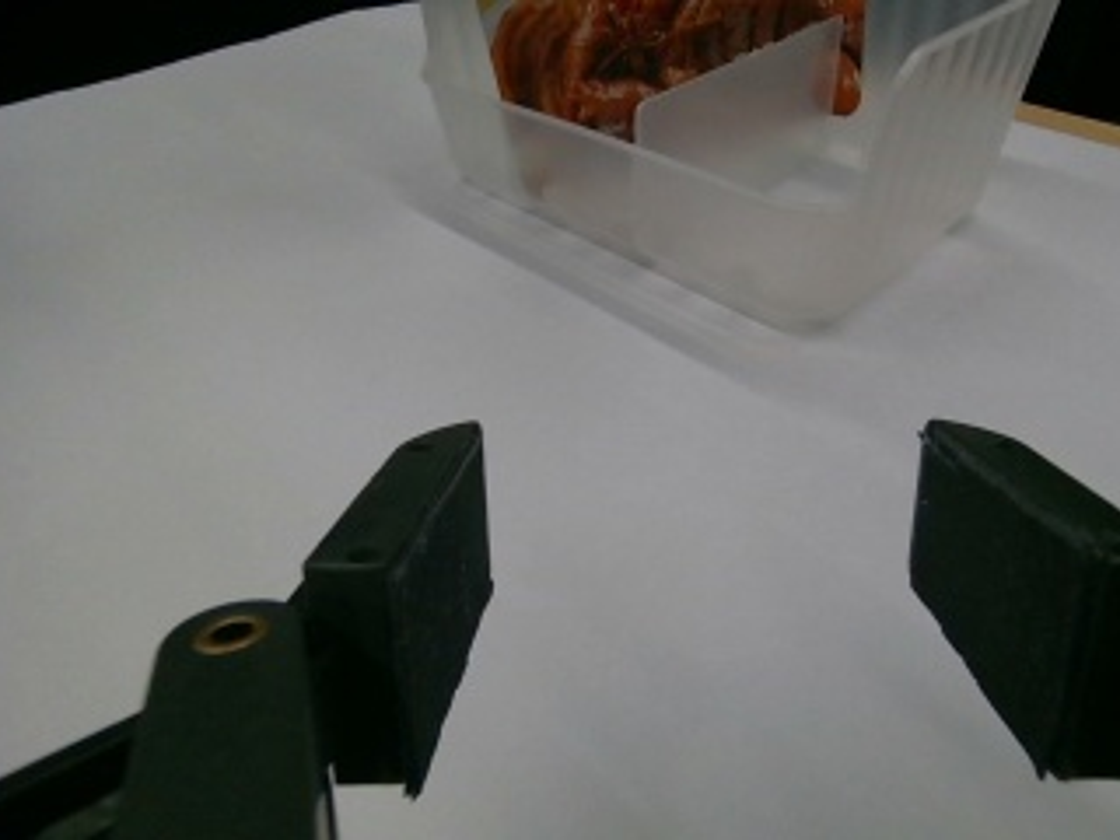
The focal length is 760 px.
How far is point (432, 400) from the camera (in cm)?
24.9
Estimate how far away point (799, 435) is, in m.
0.230
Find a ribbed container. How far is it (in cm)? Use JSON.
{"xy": [775, 201], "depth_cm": 23.6}
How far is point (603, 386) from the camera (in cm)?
25.1
